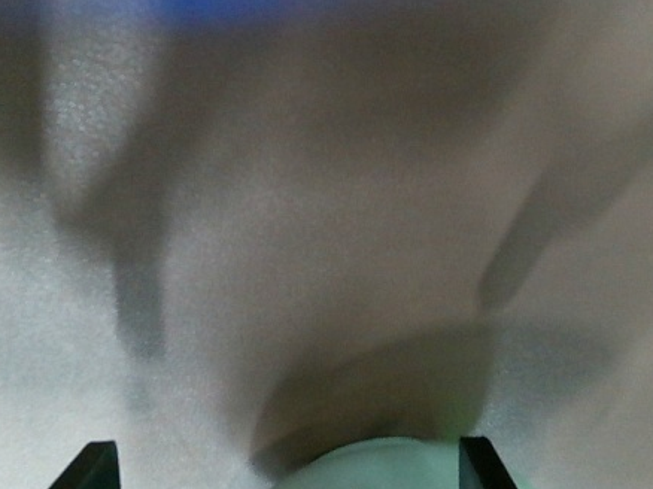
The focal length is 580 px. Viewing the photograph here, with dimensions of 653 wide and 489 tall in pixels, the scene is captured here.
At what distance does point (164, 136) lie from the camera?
0.367 feet

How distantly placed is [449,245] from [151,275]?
0.074m

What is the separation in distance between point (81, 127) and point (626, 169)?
120mm

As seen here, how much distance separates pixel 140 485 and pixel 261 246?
0.134 meters

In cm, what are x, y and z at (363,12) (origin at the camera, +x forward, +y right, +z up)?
(9.9, 0.6, 4.0)

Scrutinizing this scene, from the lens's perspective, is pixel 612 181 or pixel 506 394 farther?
pixel 506 394

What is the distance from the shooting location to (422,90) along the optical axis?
0.112 metres

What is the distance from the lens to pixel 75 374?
0.536 feet

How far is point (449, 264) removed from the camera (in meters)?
0.151

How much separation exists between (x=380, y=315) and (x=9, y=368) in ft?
0.338

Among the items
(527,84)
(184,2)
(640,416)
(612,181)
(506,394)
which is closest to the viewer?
(184,2)

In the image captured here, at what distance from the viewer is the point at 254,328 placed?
0.523 feet

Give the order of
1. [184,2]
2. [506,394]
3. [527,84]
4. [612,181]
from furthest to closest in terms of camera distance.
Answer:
1. [506,394]
2. [612,181]
3. [527,84]
4. [184,2]

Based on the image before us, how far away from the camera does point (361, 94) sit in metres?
0.111

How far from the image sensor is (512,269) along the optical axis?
0.156m

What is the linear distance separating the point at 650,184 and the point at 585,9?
0.182 feet

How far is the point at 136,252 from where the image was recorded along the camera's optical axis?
13.3 centimetres

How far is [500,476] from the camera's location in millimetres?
126

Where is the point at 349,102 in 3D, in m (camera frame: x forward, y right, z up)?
(0.112, 0.004, 0.028)

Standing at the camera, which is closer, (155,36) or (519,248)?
(155,36)

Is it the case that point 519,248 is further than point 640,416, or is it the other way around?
point 640,416

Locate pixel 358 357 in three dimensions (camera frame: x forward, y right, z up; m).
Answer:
(0.177, 0.010, -0.034)

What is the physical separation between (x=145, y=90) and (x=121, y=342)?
0.078 metres
